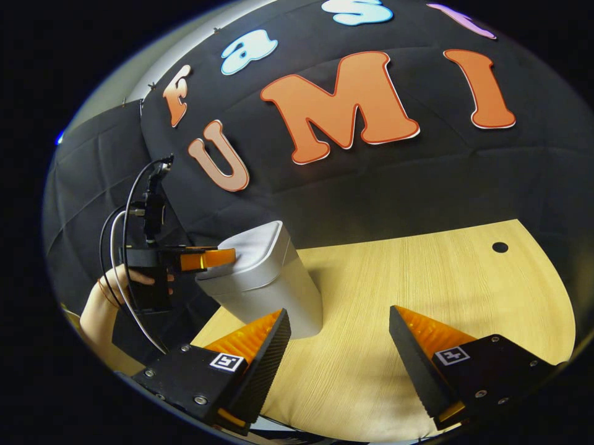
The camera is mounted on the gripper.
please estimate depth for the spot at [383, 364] 25.8 centimeters
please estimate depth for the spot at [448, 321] 26.3 centimeters
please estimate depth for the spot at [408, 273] 44.6 centimeters
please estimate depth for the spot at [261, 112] 50.3 centimeters
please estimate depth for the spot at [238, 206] 77.0 centimeters
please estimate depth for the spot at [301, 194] 62.6 centimeters
